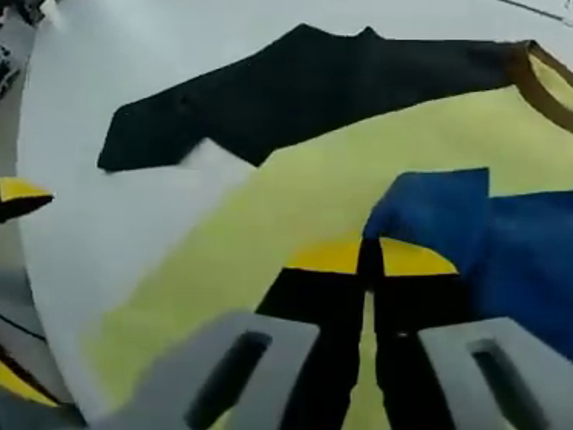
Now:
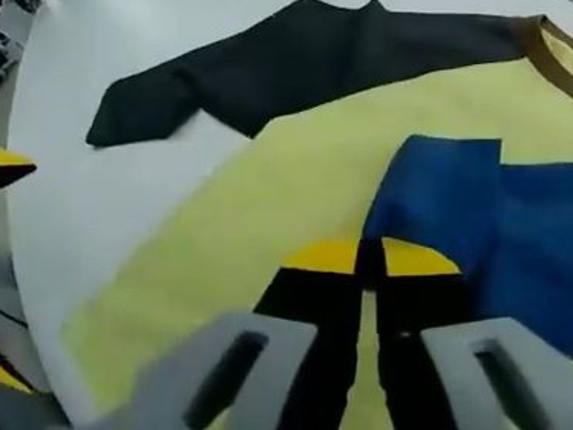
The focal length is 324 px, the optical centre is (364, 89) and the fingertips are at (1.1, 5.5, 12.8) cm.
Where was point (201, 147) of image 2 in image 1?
[208, 175]
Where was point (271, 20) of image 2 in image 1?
[271, 49]
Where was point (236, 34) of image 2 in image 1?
[238, 61]
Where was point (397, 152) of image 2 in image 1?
[391, 186]
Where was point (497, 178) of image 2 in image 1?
[486, 206]
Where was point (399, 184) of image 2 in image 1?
[393, 211]
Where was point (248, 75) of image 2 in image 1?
[251, 104]
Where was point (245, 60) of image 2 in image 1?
[247, 89]
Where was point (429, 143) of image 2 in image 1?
[421, 177]
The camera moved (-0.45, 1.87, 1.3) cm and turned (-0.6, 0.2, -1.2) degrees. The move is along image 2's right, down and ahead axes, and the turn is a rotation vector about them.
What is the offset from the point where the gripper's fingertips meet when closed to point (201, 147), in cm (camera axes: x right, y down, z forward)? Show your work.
In image 1: (208, 175)
Lens distortion: too large to triangulate
Estimated depth ≈ 20.2 cm
Right of the camera ≈ -11.3 cm
Down from the camera ≈ 4.0 cm
From the fingertips = (right, down, depth) − fingertips = (-11.3, 4.0, 20.2) − (1.1, 5.5, 12.8) = (-12.4, -1.5, 7.4) cm
Between the fingers? no
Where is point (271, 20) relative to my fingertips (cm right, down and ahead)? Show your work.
In image 1: (271, 49)
Lens distortion: small
Corrected for the turn = (271, 49) rotated by (0.6, -0.2, 1.2) degrees = (271, 44)
Shift in y = 44 − 20 = 24 px
Pixels from centre = 44 − 89 = -45 px
Depth = (focal length × move down − pixels from centre × move ahead) ÷ shift = (324 × 1.87 − (-45) × 1.3) ÷ 24 = (605.88 − (-58.5)) ÷ 24 = 664.38 ÷ 24 = 27.7 cm
Right of the camera ≈ -8.3 cm
Down from the camera ≈ -6.2 cm
From the fingertips = (right, down, depth) − fingertips = (-8.3, -6.2, 27.7) − (1.1, 5.5, 12.8) = (-9.4, -11.7, 14.9) cm
Between the fingers? no
